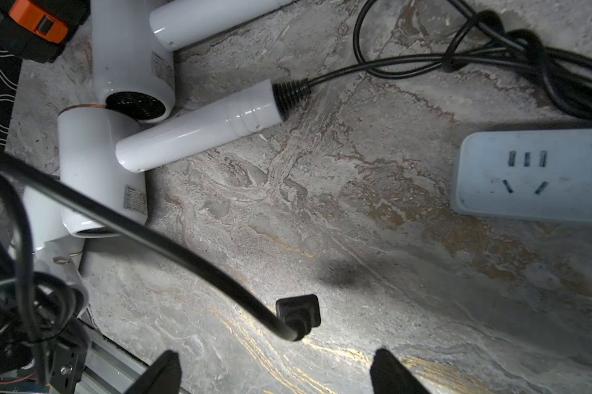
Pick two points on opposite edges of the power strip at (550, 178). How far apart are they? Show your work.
Actual size ~ 4.6 cm
Edge pixels: (550, 130), (550, 221)
Size in the image = 221 - 130 = 91 px
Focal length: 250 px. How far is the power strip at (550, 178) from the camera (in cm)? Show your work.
Distance from the camera = focal length * actual size / size in the image = 250 * 4.6 / 91 = 12.6 cm
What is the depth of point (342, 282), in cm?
19.8
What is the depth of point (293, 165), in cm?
22.5
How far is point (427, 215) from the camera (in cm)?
18.0
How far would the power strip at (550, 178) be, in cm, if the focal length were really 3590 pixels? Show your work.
Distance from the camera = focal length * actual size / size in the image = 3590 * 4.6 / 91 = 181.5 cm
